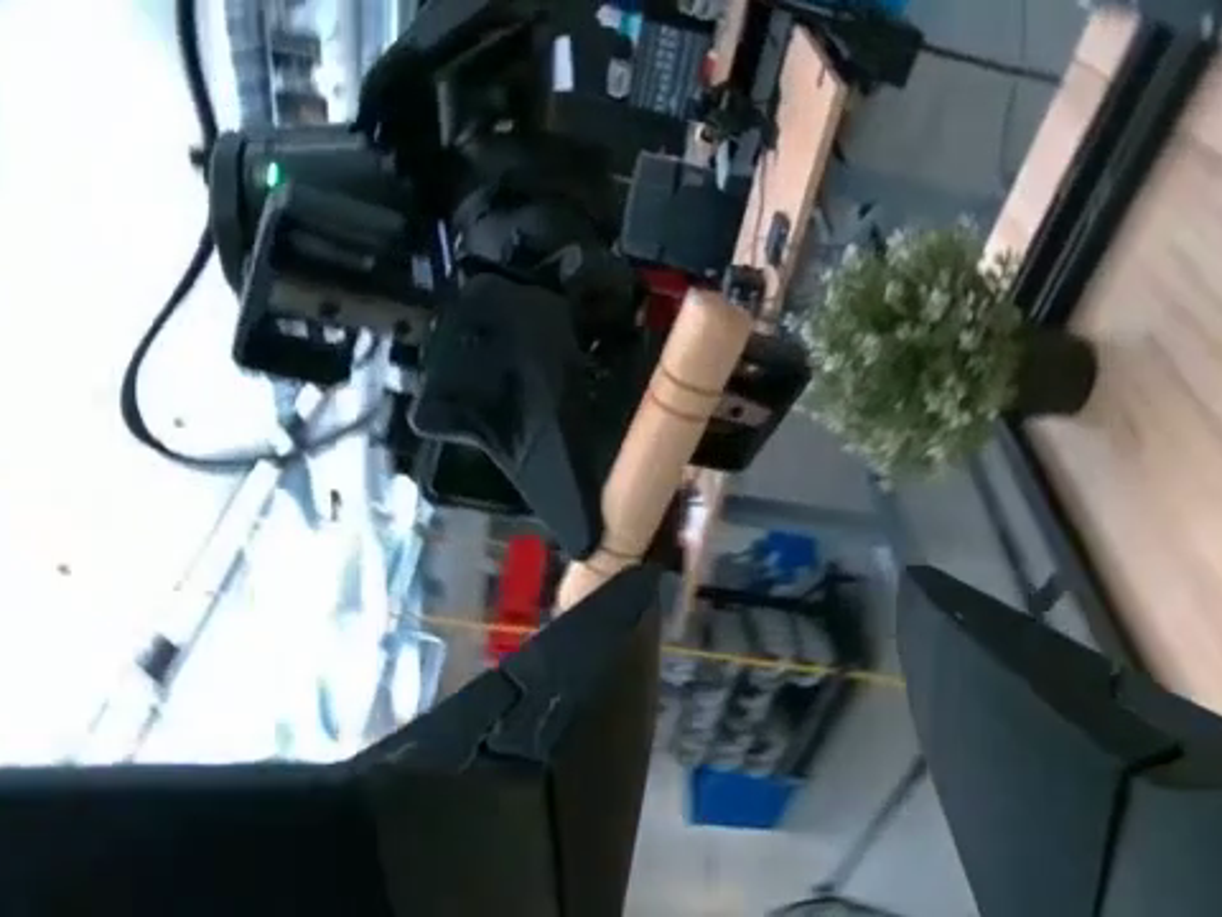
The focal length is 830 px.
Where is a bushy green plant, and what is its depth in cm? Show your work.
Position in the image: (915, 322)
Edge pixels: (907, 475), (915, 233)
Span in the image = sqrt((915 - 907)**2 + (475 - 233)**2) = 242 px
Actual span ~ 17.0 cm
Distance = focal length * actual span / span in the image = 830 * 17.0 / 242 = 58.3 cm
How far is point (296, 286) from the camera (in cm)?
22.3
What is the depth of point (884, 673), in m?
2.955
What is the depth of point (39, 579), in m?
3.080
